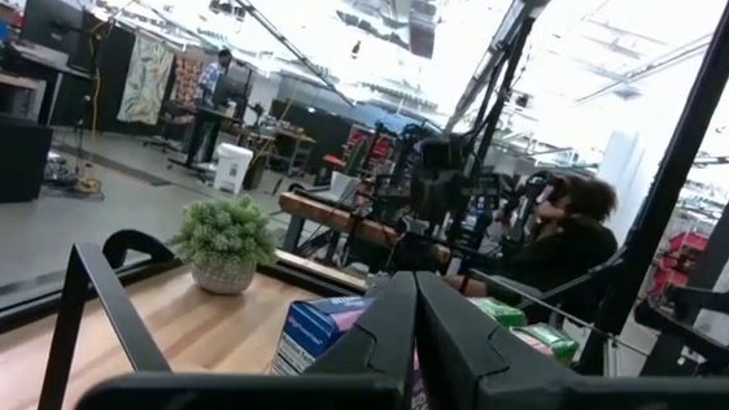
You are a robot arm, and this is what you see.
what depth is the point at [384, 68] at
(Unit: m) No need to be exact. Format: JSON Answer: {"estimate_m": 5.3}
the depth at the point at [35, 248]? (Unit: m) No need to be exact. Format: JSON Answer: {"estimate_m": 2.6}
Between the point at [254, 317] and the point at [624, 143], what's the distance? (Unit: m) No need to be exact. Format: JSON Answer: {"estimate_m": 5.0}
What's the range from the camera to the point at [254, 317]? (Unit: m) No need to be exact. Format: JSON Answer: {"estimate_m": 0.6}
